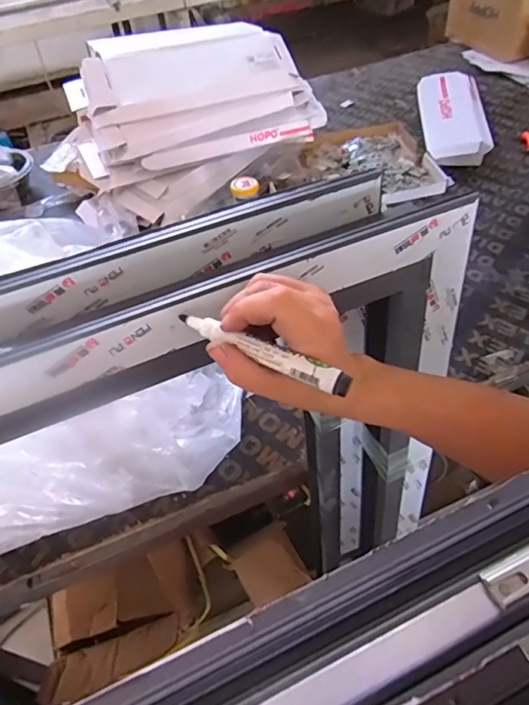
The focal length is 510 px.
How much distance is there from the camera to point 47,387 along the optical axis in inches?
13.68

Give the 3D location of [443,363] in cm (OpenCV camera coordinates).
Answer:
(18.4, 1.1, 52.5)

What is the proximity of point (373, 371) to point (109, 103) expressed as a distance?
1017mm

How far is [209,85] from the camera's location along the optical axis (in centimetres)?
119.9

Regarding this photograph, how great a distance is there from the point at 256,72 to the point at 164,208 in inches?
15.78

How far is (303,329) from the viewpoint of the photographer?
32.1 centimetres

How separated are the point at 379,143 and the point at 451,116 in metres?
0.244

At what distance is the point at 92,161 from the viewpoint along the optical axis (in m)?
1.201

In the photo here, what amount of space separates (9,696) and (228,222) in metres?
0.878

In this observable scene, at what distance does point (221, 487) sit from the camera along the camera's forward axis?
0.801 metres

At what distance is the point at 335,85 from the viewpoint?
5.558 feet

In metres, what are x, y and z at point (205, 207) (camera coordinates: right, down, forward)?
(-0.147, -0.360, 1.272)

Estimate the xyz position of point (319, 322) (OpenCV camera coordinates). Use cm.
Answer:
(3.5, -2.0, 32.8)

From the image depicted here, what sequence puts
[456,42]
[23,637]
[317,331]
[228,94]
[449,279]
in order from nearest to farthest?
[317,331], [449,279], [228,94], [23,637], [456,42]

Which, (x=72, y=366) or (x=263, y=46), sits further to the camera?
(x=263, y=46)

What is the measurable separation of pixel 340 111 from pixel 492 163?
522mm

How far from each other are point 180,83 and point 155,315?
3.339 feet

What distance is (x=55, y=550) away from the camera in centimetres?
74.7

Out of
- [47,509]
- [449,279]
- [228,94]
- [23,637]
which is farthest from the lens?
[23,637]

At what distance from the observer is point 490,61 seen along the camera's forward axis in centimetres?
171.7

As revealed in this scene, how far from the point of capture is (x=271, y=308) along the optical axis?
0.310 m

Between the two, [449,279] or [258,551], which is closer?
[449,279]
